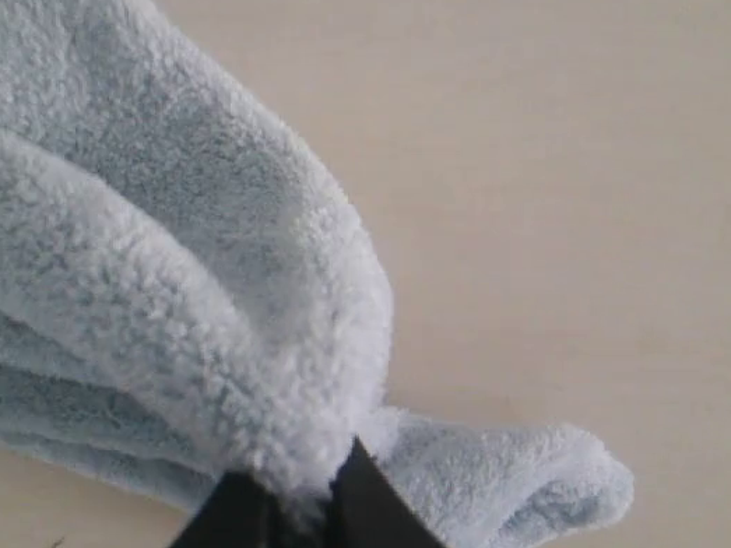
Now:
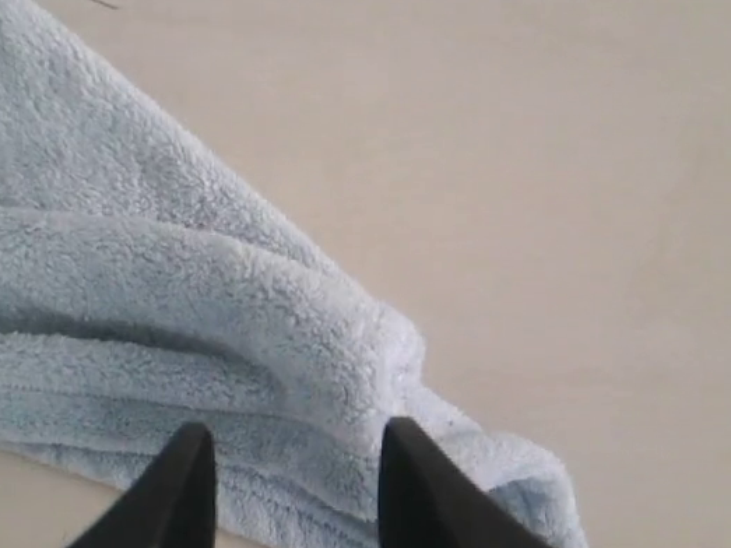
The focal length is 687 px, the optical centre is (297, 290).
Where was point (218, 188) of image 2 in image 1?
[173, 62]
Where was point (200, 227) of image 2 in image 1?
[148, 121]
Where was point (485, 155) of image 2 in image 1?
[540, 35]
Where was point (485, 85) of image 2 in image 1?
out of view
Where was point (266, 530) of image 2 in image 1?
hidden
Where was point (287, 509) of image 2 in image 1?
hidden
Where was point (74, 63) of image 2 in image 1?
out of view
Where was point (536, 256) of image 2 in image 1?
[597, 177]
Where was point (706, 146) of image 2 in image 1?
out of view
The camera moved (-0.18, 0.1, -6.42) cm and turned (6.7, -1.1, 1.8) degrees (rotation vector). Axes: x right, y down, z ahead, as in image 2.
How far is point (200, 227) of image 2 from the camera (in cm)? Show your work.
Same point in image 1: (148, 121)
Lens distortion: small
Without the rotation = (148, 121) rotated by (-6.7, 1.1, -1.8) degrees = (161, 209)
Parallax in x = 161 - 200 = -39 px
Pixels from centre = 161 - 297 = -136 px
Depth = (focal length * move right - pixels from centre * move ahead) / parallax = (687 * (-0.18) - (-136) * (-6.42)) / (-39) = (-123.66 - 873.12) / (-39) = -996.78 / (-39) = 25.6 cm
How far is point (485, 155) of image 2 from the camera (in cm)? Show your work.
Same point in image 1: (540, 35)
Lens distortion: small
Without the rotation = (540, 35) rotated by (-6.7, 1.1, -1.8) degrees = (539, 114)
Parallax in x = 539 - 485 = 54 px
Pixels from centre = 539 - 297 = 242 px
Depth = (focal length * move right - pixels from centre * move ahead) / parallax = (687 * (-0.18) - 242 * (-6.42)) / 54 = (-123.66 - (-1553.64)) / 54 = 1429.98 / 54 = 26.5 cm
